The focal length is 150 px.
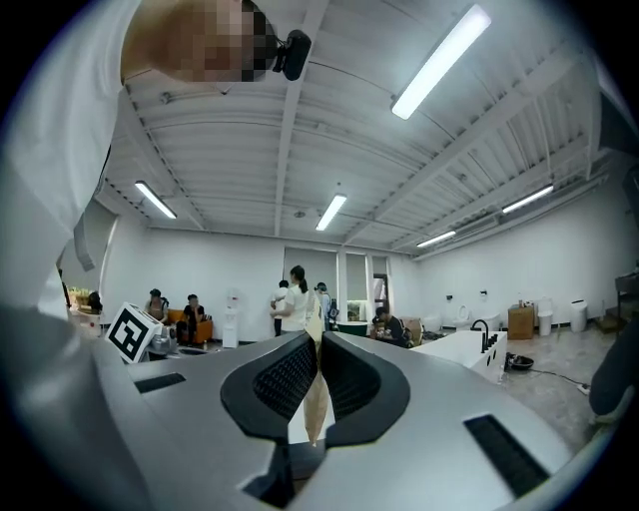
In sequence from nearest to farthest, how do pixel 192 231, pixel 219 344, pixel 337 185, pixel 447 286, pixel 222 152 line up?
pixel 222 152 < pixel 337 185 < pixel 219 344 < pixel 192 231 < pixel 447 286

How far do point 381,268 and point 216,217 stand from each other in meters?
5.031

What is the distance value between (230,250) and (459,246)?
5996 mm

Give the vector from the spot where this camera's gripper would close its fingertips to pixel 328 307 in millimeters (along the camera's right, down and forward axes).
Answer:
(157, 943, 2808)

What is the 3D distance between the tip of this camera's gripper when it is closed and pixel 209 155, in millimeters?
2506

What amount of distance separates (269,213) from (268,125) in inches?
74.60

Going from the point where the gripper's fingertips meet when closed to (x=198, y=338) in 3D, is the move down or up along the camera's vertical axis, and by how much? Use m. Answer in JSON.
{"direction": "down", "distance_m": 1.500}

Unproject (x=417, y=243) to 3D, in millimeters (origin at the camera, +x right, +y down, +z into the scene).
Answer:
(2935, -452, 4143)

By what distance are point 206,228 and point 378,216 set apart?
3968mm

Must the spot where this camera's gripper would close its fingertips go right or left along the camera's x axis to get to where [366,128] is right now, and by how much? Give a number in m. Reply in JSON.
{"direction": "right", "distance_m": 0.511}

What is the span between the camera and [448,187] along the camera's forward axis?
79.79 inches

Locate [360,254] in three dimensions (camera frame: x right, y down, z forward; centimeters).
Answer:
(124.1, -12.0, 465.5)

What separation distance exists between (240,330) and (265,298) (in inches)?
37.87

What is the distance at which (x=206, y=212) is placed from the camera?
279.9cm

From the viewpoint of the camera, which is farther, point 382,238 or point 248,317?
point 382,238

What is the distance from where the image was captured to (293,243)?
13.201 feet

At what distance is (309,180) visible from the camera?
2.185 metres

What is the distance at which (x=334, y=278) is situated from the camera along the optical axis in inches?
167.23

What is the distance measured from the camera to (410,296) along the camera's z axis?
14.728ft

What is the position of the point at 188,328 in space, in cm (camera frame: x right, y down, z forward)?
(-251.6, 134.4, 215.0)

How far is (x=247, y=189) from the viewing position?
2.286 m

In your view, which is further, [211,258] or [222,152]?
[211,258]

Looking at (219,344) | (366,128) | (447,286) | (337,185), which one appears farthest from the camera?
(447,286)

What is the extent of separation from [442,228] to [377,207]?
83.60 inches

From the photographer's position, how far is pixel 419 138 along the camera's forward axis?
1341 mm

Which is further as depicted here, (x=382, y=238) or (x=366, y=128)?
(x=382, y=238)

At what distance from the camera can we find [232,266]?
3.358 meters
